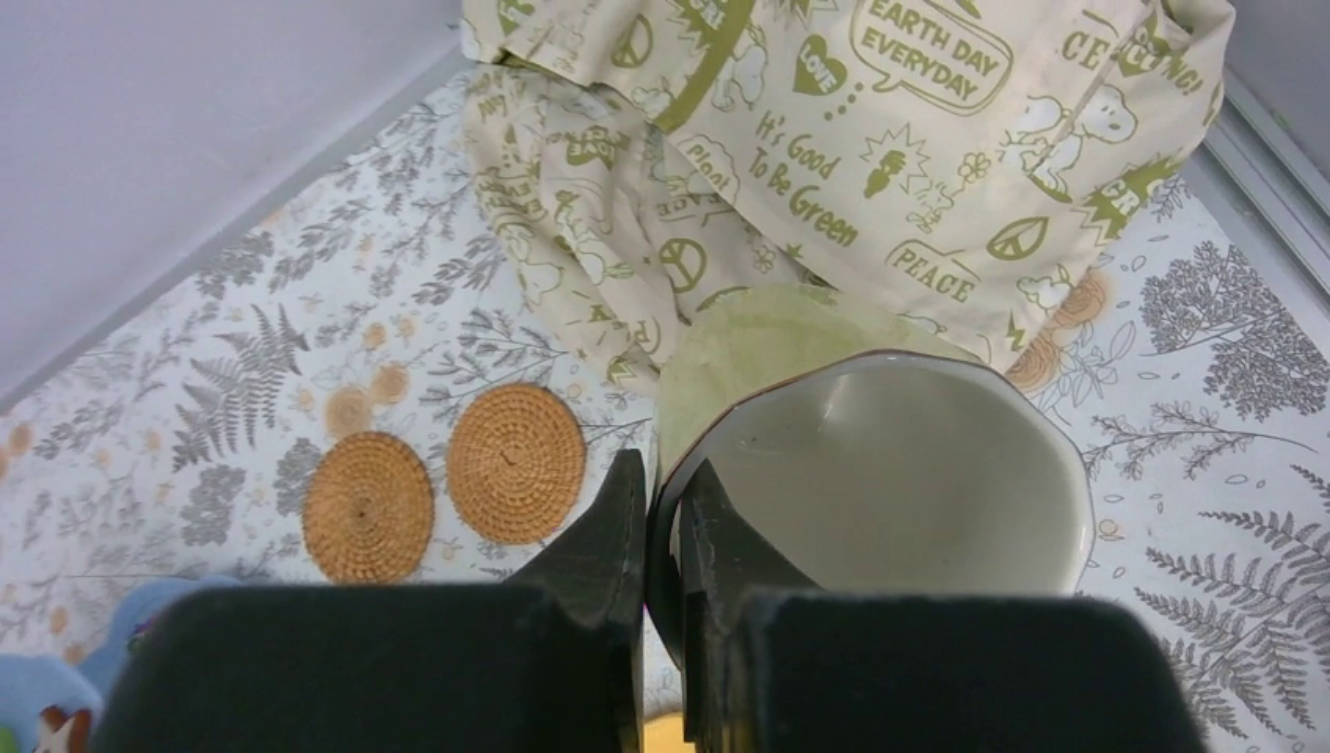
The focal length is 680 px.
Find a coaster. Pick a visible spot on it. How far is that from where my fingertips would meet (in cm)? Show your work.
Where the fingertips would meet: at (667, 468), depth ≈ 14.9 cm
Coaster: at (515, 447), depth ≈ 42.6 cm
Ahead = object depth − fingertip depth = 42.6 − 14.9 = 27.7 cm
Right of the fingertips ≈ -9.7 cm
Down from the fingertips ≈ 2.2 cm
Distance = √(ahead² + right² + down²) = √(27.7² + (-9.7)² + 2.2²) = 29.4 cm
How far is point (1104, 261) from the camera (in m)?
0.341
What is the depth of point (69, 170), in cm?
44.7
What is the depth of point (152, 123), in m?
0.445
